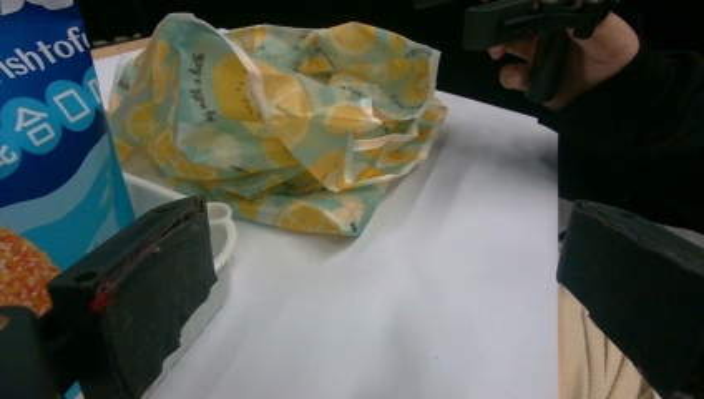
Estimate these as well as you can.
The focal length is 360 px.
| the surface at <208, 173> z-depth | 0.21 m. |
| pixel of the lemon-print bag | <291, 125> |
| the surface at <445, 315> depth | 0.20 m. |
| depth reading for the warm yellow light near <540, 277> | Not visible. |
| snack bag in frame | Yes. |
